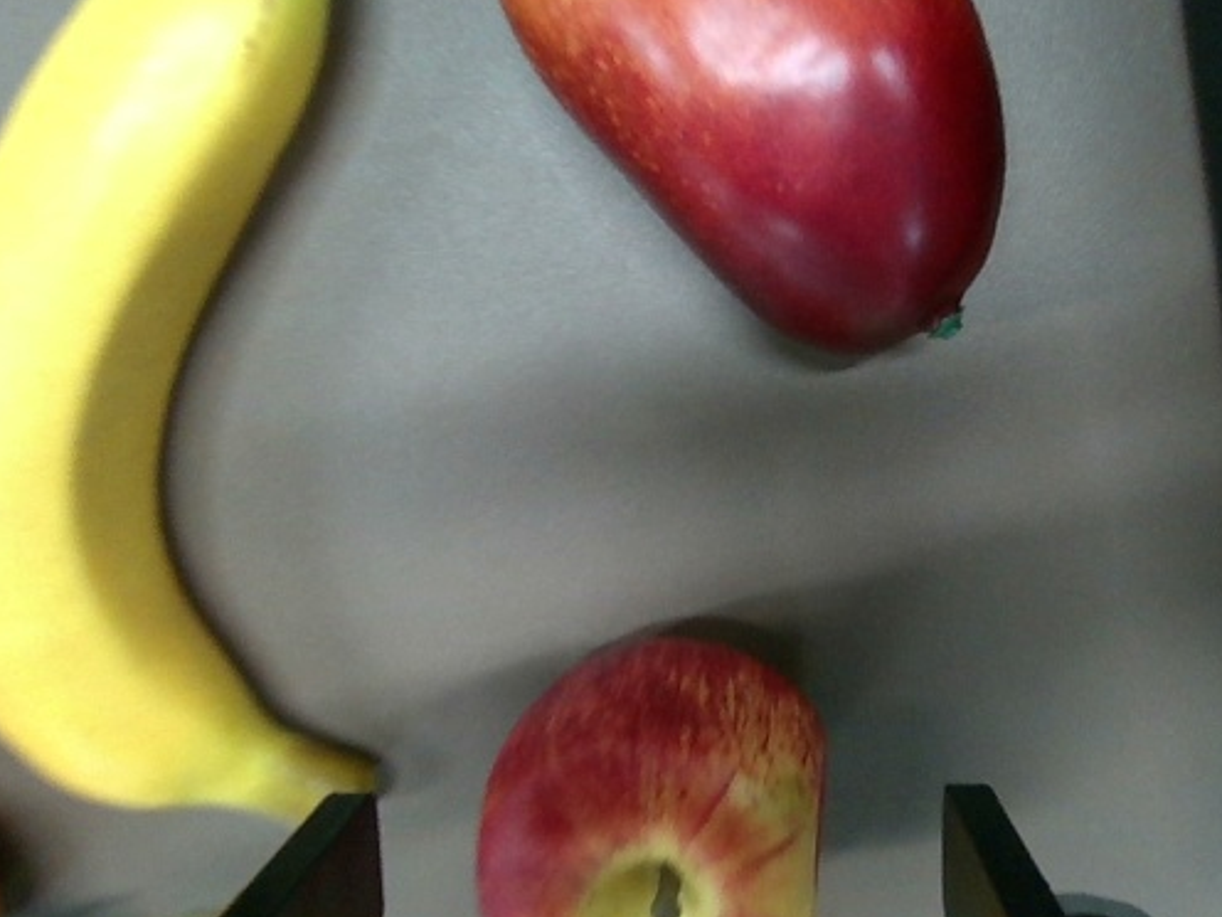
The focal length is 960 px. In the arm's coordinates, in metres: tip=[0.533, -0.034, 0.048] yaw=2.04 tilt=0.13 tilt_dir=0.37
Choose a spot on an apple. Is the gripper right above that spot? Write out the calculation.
Apple: at (656, 785)
Where the gripper would land: (667, 810)
Error right in the image ~ -0.001 m
Error up in the image ~ 0.006 m
Image right, in the arm's axes = (cos(yaw), sin(yaw)) = (cos(2.04), sin(2.04)) = (-0.452, 0.892)
Image up, in the arm's axes = (-sin(yaw), cos(yaw)) = (-0.892, -0.452)
Move = error right * image right + error up * image up = -0.001 * (-0.452, 0.892) + 0.006 * (-0.892, -0.452) = (-0.005, -0.004) m
New position = tip + move = (0.533, -0.034) + (-0.005, -0.004) = (0.528, -0.038) m
Distance to move = sqrt((-0.005)**2 + (-0.004)**2) = 0.006 m
Lined up (within 0.02 m)? 0.006 < 0.02, so yes
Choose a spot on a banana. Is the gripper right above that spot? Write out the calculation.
Banana: at (114, 191)
Where the gripper would land: (667, 810)
Error right in the image ~ -0.095 m
Error up in the image ~ 0.107 m
Image right, in the arm's axes = (cos(yaw), sin(yaw)) = (cos(2.04), sin(2.04)) = (-0.452, 0.892)
Image up, in the arm's axes = (-sin(yaw), cos(yaw)) = (-0.892, -0.452)
Move = error right * image right + error up * image up = -0.095 * (-0.452, 0.892) + 0.107 * (-0.892, -0.452) = (-0.053, -0.133) m
New position = tip + move = (0.533, -0.034) + (-0.053, -0.133) = (0.480, -0.167) m
Distance to move = sqrt((-0.053)**2 + (-0.133)**2) = 0.143 m
Lined up (within 0.02 m)? 0.143 >= 0.02, so no
